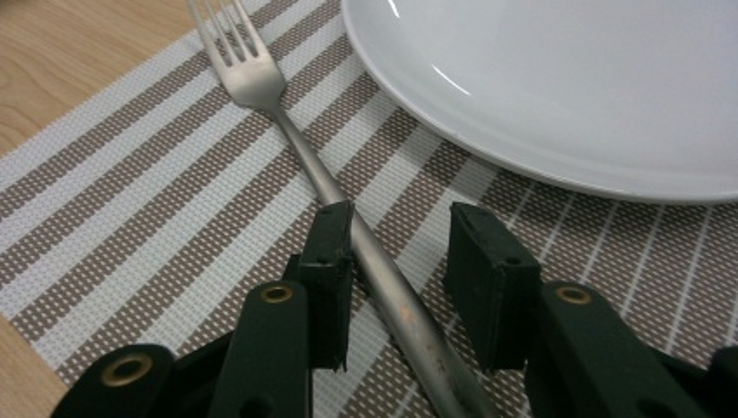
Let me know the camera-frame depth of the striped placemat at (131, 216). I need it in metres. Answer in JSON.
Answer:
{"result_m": 0.124}
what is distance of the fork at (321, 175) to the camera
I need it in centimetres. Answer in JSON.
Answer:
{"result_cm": 12.8}
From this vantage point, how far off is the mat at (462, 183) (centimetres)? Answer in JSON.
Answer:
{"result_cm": 12.9}
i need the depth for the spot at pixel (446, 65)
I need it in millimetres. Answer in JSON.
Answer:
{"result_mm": 151}
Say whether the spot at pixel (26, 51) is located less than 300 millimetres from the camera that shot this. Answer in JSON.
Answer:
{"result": true}
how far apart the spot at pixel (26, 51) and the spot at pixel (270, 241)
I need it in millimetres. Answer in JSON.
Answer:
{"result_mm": 155}
